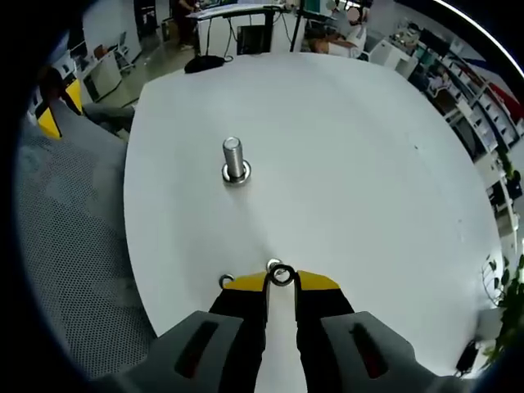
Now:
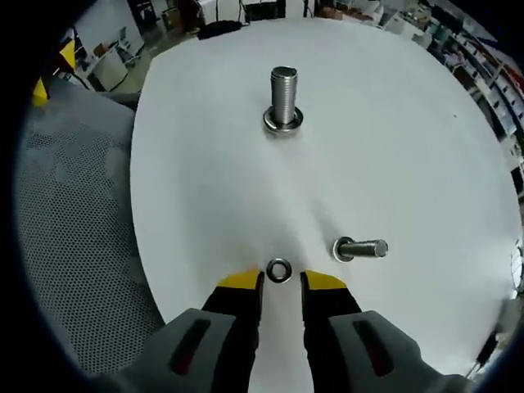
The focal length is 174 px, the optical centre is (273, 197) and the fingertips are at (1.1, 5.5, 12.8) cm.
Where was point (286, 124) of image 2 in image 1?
[238, 178]
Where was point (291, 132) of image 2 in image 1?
[242, 182]
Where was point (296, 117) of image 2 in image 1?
[246, 170]
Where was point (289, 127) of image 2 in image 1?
[240, 179]
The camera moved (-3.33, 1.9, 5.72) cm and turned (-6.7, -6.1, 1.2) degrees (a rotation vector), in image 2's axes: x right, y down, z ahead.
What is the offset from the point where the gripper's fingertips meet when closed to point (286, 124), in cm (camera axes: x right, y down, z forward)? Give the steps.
In image 1: (238, 178)
Lens distortion: too large to triangulate
Depth by eye ≈ 14.6 cm
Right of the camera ≈ 1.2 cm
Down from the camera ≈ -6.5 cm
From the fingertips = (right, down, depth) − fingertips = (1.2, -6.5, 14.6) − (1.1, 5.5, 12.8) = (0.1, -12.0, 1.8) cm
Would the fingertips close on that exact spot? no
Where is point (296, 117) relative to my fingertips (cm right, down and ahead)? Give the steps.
In image 1: (246, 170)
Lens distortion: too large to triangulate
Depth by eye ≈ 14.8 cm
Right of the camera ≈ 2.1 cm
Down from the camera ≈ -7.4 cm
From the fingertips = (right, down, depth) − fingertips = (2.1, -7.4, 14.8) − (1.1, 5.5, 12.8) = (1.0, -12.9, 2.0) cm
Would the fingertips close on that exact spot? no
